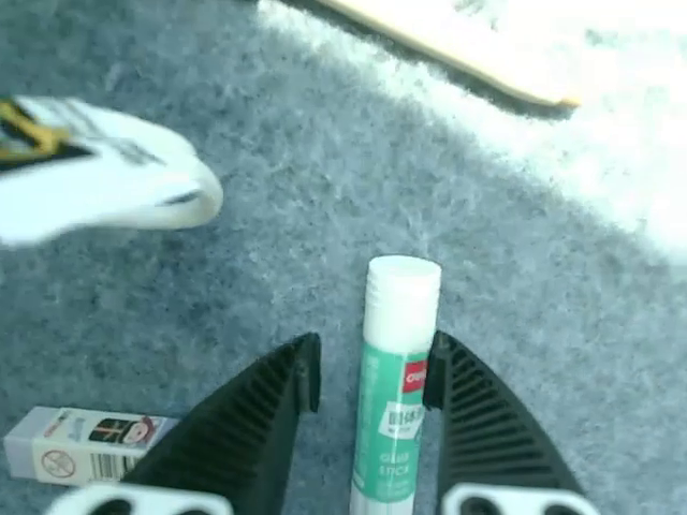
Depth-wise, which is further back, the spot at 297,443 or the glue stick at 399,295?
the spot at 297,443
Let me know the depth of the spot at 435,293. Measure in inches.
5.1 in
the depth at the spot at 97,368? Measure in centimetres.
15.1 cm
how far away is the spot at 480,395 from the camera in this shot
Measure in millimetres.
102 mm
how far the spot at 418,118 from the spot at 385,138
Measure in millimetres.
10 mm
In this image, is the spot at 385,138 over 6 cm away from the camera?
yes
